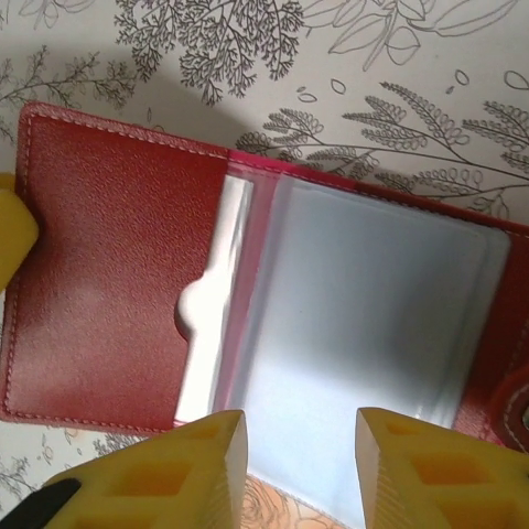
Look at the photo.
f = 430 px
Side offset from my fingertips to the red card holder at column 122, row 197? Left: 5.4 cm
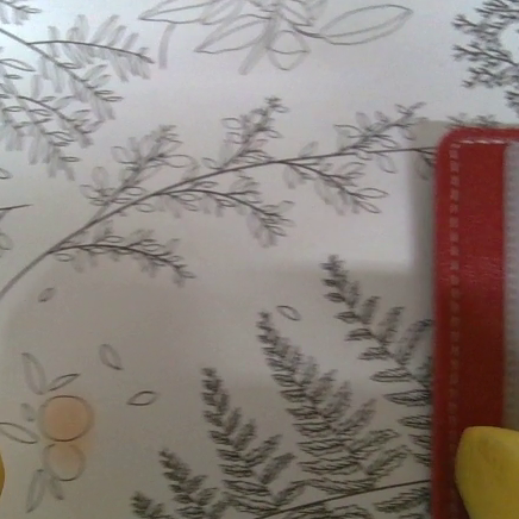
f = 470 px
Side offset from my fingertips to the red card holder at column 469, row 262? Right: 5.1 cm
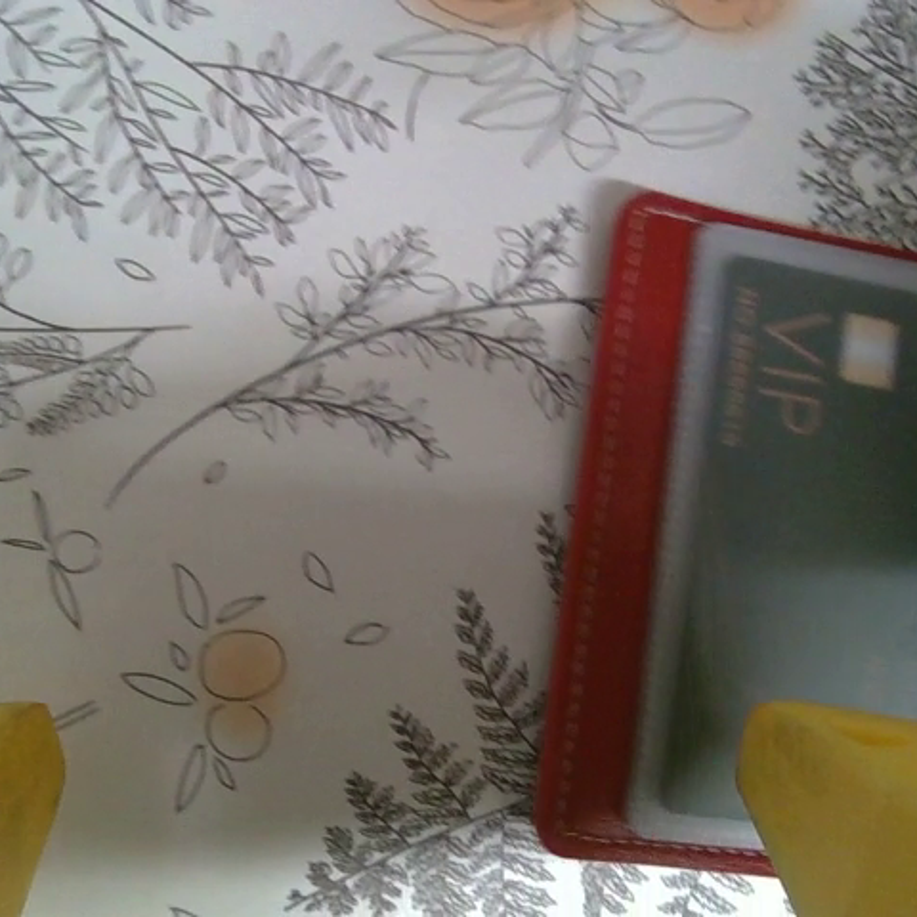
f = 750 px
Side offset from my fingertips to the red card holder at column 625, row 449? Right: 3.1 cm
